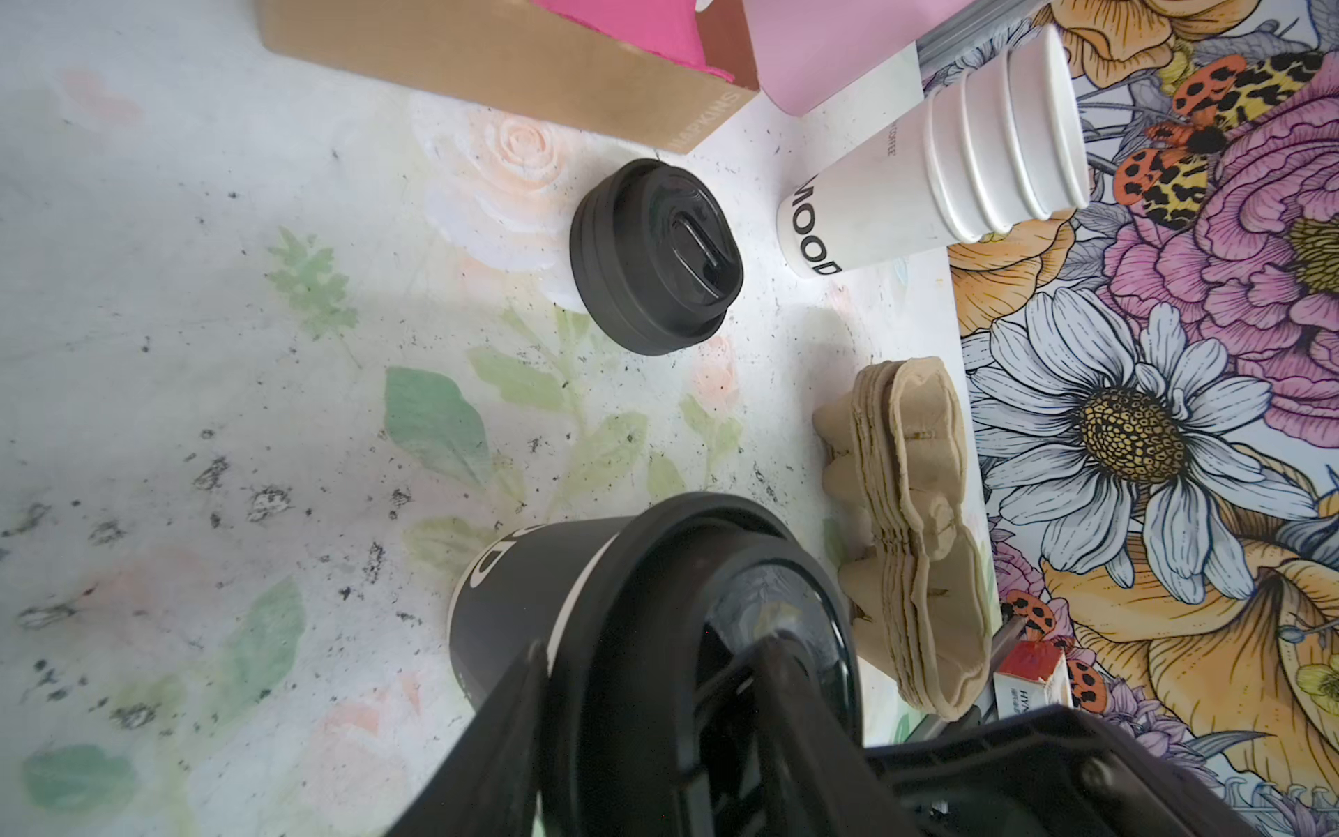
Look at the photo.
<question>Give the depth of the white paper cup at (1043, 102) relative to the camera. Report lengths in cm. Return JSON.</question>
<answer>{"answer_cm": 22.2}</answer>
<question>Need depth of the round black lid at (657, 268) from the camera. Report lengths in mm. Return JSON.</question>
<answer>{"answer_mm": 208}</answer>
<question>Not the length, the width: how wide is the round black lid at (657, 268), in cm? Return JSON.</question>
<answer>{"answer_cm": 8.6}</answer>
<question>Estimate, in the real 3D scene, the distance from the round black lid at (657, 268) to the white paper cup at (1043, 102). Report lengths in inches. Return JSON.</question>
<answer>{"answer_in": 7.9}</answer>
